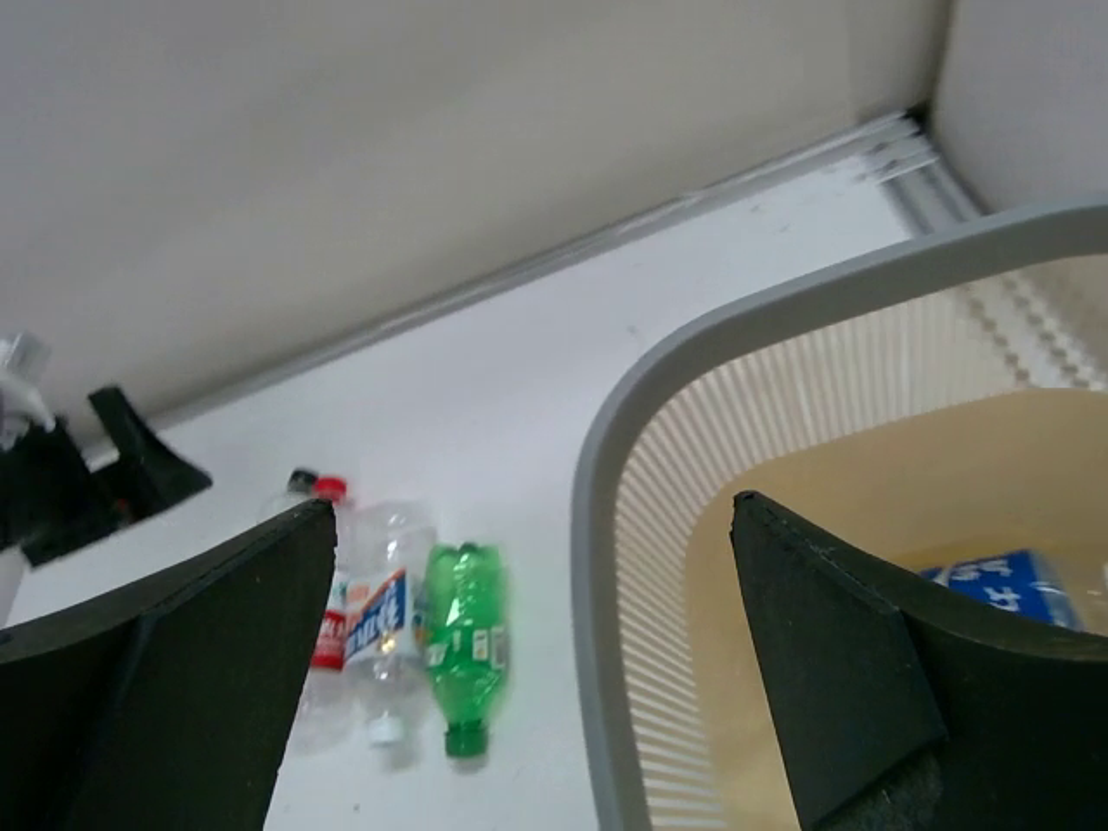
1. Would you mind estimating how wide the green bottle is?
My estimate is 0.061 m.
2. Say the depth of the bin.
Looks like 0.256 m.
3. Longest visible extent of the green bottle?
I make the green bottle about 0.158 m.
